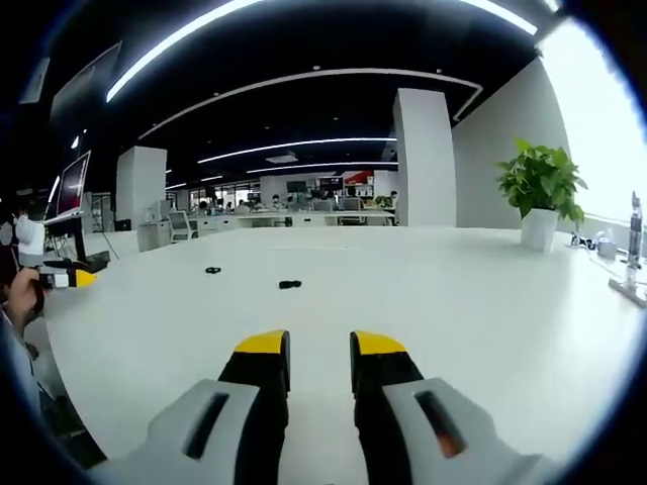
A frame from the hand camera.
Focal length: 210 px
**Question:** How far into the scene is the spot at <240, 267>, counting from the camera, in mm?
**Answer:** 465 mm.

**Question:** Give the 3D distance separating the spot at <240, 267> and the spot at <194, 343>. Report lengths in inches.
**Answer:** 11.6 in.

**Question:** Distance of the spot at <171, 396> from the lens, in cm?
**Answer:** 10.2 cm.

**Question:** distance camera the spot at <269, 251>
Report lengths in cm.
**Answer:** 62.2 cm.

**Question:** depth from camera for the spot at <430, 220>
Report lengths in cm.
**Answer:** 256.4 cm.

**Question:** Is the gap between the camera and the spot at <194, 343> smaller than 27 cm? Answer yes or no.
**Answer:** Yes.

